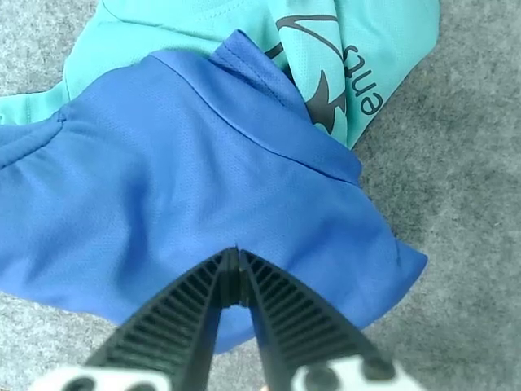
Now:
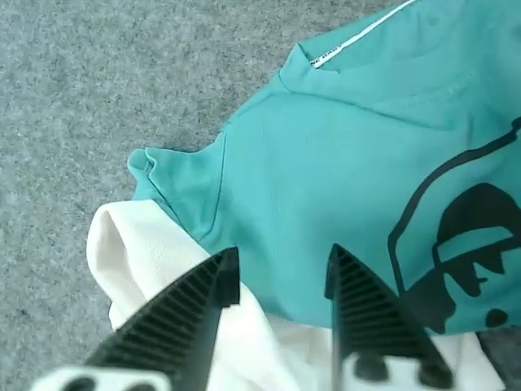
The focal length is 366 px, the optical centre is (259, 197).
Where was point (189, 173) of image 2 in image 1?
[47, 113]
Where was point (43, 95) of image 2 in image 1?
out of view
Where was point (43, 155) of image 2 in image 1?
out of view
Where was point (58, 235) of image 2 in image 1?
out of view
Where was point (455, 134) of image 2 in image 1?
[252, 37]
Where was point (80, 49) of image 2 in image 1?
out of view
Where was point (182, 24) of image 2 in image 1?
out of view
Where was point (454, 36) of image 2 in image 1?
out of view
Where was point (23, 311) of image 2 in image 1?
out of view
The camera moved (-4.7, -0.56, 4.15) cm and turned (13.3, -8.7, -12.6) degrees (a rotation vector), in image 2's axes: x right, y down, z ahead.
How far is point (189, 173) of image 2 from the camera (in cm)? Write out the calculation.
In image 1: (47, 113)
Lens distortion: small
Without the rotation = (47, 113) rotated by (-13.3, 8.7, 12.6) degrees = (133, 168)
Parallax in x = 133 − 189 = -56 px
Pixels from centre = 133 − 259 = -126 px
Depth = (focal length × move right − pixels from centre × move ahead) ÷ parallax = (366 × (-4.7) − (-126) × 4.15) ÷ (-56) = (-1720.2 − (-522.9)) ÷ (-56) = -1197.3 ÷ (-56) = 21.4 cm
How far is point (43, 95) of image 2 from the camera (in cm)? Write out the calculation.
In image 1: out of view, so can't triangulate
Estimated depth ≈ 26.2 cm
